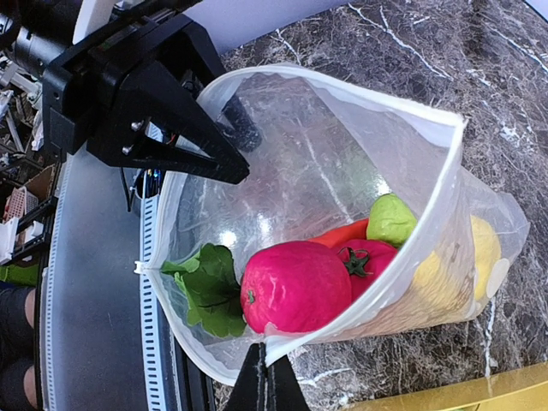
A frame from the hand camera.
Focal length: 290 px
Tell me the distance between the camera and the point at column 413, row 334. approx. 264 millimetres
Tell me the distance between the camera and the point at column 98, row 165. approx. 630 millimetres
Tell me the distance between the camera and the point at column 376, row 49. approx. 415 millimetres
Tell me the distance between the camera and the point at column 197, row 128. approx. 126 millimetres
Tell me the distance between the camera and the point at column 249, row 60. approx. 534 millimetres
